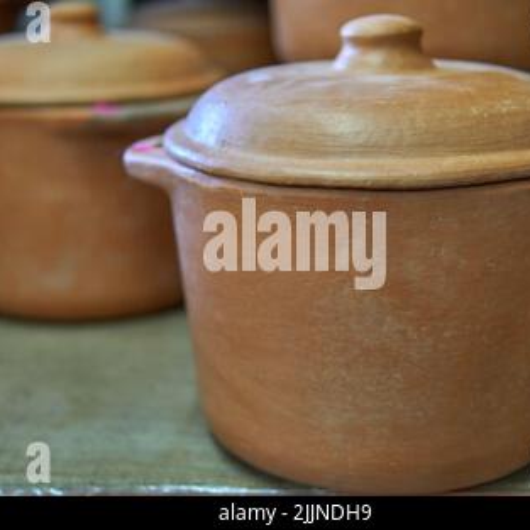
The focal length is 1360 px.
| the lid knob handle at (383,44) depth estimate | 29.9 inches |
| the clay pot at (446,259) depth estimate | 27.5 inches |
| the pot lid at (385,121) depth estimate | 27.4 inches |
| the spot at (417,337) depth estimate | 28.0 inches |
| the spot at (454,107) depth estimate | 27.8 inches |
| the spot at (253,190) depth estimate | 27.9 inches |
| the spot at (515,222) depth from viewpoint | 27.7 inches |
